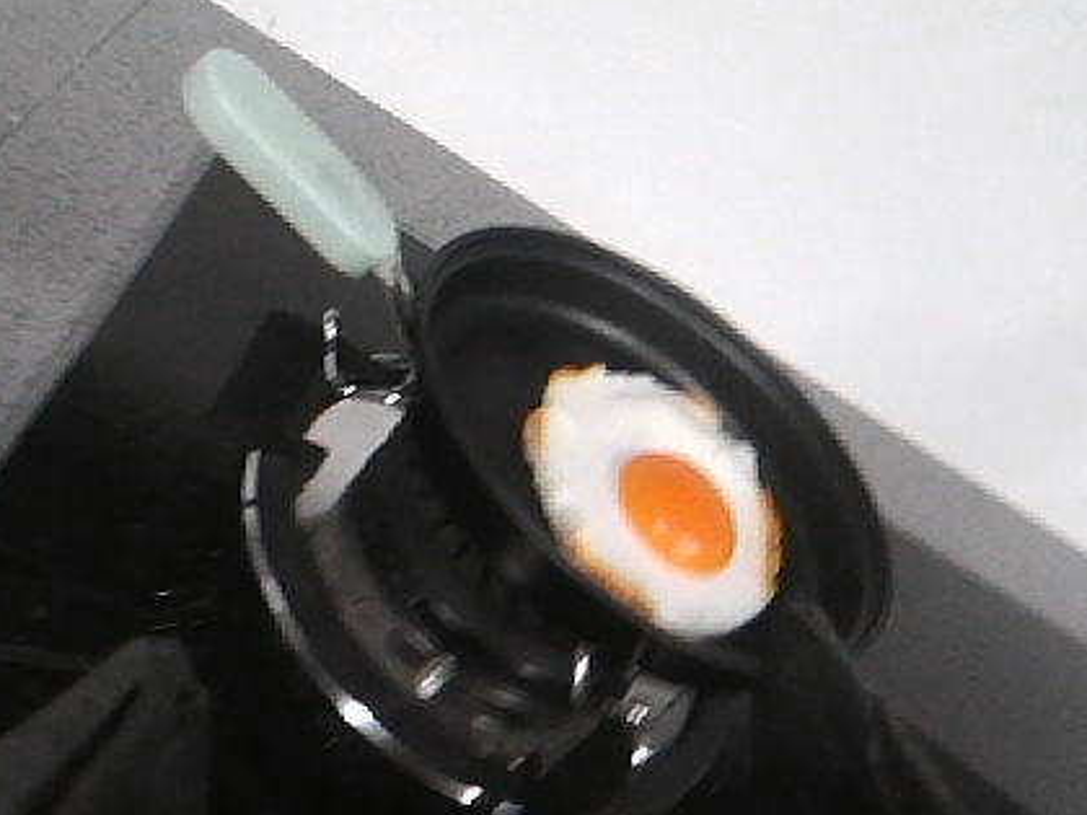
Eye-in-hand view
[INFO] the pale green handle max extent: 6.7 cm
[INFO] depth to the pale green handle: 30.8 cm
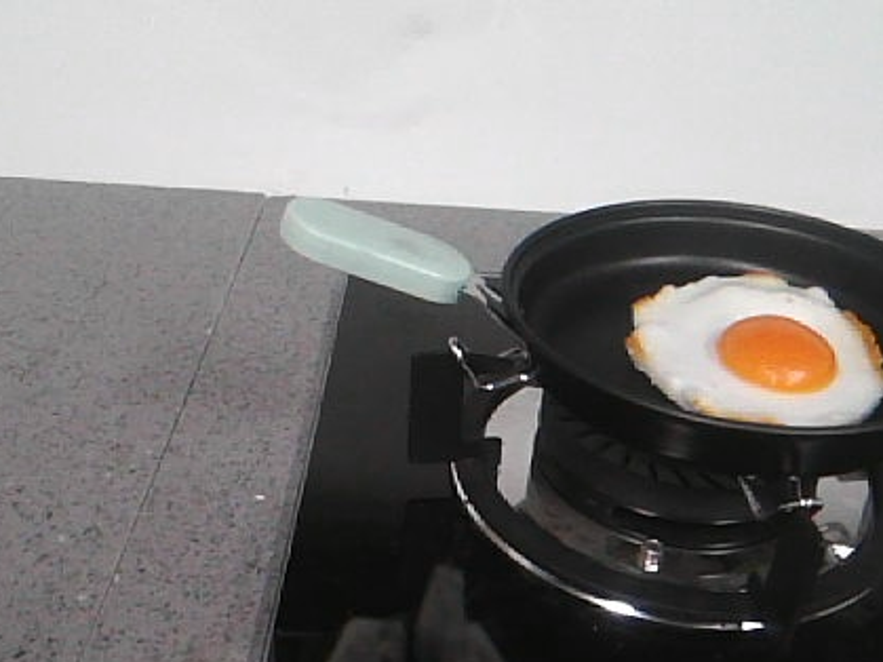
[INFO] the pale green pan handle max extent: 7.2 cm
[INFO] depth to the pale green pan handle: 34.4 cm
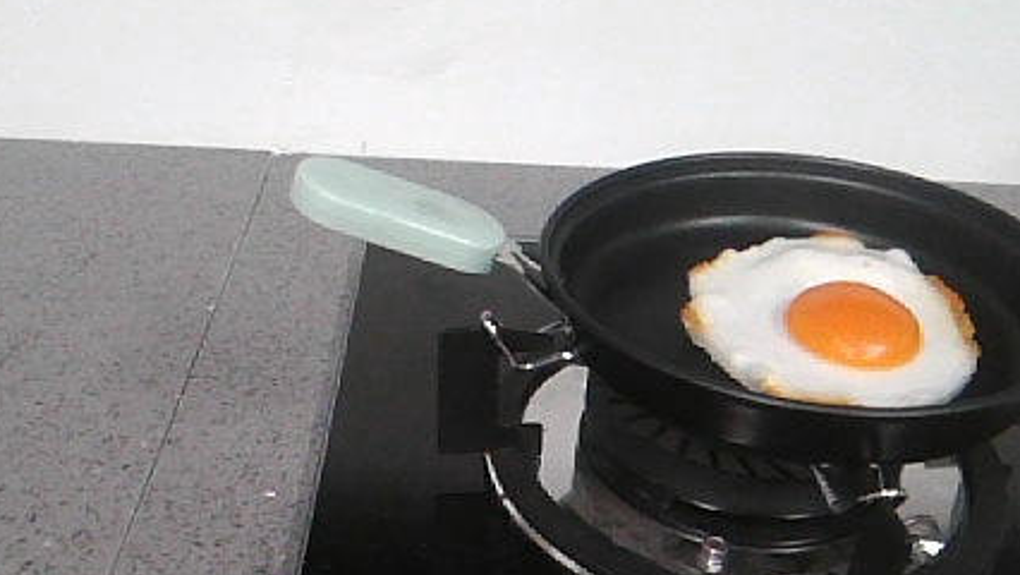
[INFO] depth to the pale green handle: 34.6 cm
